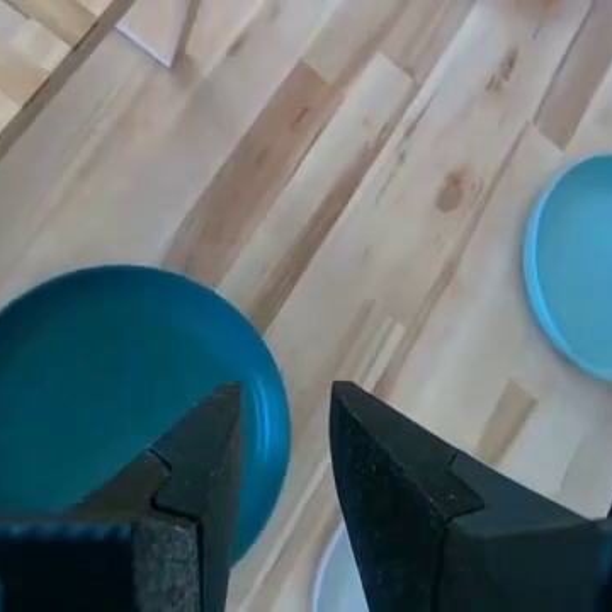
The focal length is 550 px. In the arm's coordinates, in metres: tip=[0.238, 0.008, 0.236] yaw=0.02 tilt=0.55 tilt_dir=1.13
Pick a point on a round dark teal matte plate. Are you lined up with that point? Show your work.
Round dark teal matte plate: at (106, 351)
Spot straight below the gripper: (157, 394)
Gap right in the image ≈ -0.031 m
Gap up in the image ≈ 0.027 m
Image right, in the arm's axes = (cos(yaw), sin(yaw)) = (cos(0.02), sin(0.02)) = (1.000, 0.020)
Image up, in the arm's axes = (-sin(yaw), cos(yaw)) = (-0.020, 1.000)
Move = gap right × image right + gap up × image up = -0.031 × (1.000, 0.020) + 0.027 × (-0.020, 1.000) = (-0.032, 0.026) m
Target = tip + move = (0.238, 0.008) + (-0.032, 0.026) = (0.206, 0.034) m
Length of the move = √((-0.032)² + 0.026²) = 0.041 m
Lined up (within 0.02 m)? 0.041 ≥ 0.02, so no
